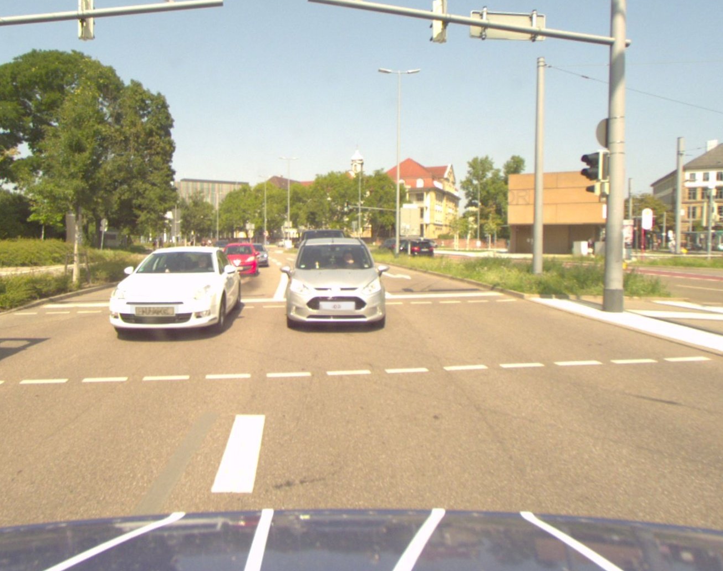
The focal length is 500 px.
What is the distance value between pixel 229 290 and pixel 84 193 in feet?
29.4

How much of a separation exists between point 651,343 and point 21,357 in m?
9.51

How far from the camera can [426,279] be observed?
65.8 feet

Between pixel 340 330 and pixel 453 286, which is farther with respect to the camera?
pixel 453 286

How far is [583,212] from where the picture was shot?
49.0m

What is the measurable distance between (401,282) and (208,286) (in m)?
11.2

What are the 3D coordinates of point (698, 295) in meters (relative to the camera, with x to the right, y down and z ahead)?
(9.53, 0.21, 16.87)

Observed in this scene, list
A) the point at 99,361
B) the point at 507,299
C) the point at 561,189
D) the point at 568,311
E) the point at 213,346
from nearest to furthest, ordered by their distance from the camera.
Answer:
the point at 99,361 < the point at 213,346 < the point at 568,311 < the point at 507,299 < the point at 561,189

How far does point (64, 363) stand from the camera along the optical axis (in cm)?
654

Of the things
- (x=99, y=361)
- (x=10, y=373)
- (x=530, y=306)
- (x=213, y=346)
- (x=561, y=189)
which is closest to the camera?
(x=10, y=373)

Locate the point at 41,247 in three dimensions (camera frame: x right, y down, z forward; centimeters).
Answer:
(-1790, -207, 2538)

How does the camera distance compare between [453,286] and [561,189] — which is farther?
[561,189]

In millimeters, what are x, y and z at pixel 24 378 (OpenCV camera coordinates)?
(-4265, 1199, 5790)

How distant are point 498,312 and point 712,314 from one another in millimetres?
4674

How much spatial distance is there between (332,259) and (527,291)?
5806 mm

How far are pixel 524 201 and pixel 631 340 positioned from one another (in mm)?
43791

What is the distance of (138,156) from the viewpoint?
48444mm

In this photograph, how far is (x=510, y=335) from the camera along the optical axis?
914 cm

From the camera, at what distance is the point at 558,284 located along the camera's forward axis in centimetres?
1460

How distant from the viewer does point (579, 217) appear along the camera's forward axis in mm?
49203

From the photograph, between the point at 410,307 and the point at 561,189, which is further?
the point at 561,189

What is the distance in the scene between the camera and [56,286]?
1322 centimetres

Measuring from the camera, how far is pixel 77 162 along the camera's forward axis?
47.6 ft
